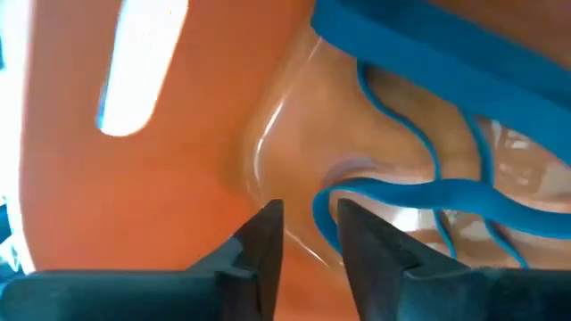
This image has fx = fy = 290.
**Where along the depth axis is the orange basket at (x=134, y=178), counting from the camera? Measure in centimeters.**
Roughly 12.9 centimetres from the viewpoint.

